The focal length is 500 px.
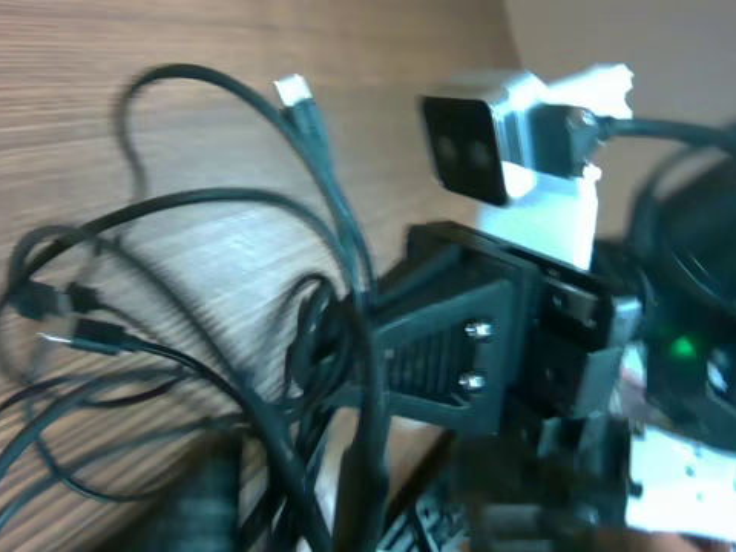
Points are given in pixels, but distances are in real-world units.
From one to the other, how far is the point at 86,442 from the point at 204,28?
27.8 cm

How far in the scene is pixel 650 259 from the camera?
217 millimetres

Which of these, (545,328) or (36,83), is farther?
(36,83)

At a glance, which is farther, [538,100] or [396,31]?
[396,31]

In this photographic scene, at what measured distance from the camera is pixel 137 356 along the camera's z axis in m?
0.28

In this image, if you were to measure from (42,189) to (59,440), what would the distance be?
128 millimetres

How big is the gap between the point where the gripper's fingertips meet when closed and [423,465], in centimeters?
39.8

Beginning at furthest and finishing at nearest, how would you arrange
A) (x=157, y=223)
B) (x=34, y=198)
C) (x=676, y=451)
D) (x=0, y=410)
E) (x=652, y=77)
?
(x=652, y=77)
(x=676, y=451)
(x=157, y=223)
(x=34, y=198)
(x=0, y=410)

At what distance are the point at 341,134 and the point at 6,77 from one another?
25.5cm

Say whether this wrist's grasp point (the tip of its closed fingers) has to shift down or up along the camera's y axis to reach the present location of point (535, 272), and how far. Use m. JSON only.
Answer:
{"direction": "up", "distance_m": 0.035}

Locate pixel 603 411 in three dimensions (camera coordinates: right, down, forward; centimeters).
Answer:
(8.5, 4.9, 18.2)

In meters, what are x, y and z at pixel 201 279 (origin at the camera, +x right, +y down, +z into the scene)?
(-0.106, 0.002, 0.315)

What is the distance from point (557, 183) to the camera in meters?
0.18

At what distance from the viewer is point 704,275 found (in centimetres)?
20.5

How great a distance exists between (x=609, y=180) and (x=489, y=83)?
74.3 centimetres

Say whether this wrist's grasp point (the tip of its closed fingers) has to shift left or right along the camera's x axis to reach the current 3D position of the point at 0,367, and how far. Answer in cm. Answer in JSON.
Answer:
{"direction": "left", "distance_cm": 16.9}

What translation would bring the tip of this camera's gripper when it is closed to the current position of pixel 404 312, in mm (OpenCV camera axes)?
(15, -22, 69)

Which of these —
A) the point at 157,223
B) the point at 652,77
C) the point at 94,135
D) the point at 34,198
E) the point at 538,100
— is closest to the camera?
the point at 538,100

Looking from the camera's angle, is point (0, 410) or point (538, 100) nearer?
point (538, 100)

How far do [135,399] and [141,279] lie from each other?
0.07 meters

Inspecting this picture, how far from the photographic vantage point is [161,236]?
0.30 m

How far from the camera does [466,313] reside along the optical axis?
0.545 ft

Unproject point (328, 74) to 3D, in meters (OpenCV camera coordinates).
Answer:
(-0.035, -0.179, 0.441)

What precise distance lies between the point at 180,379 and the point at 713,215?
28.0 centimetres

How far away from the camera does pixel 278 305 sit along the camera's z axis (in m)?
0.36

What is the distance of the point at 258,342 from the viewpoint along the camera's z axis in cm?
34.2

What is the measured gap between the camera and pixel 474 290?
166 millimetres
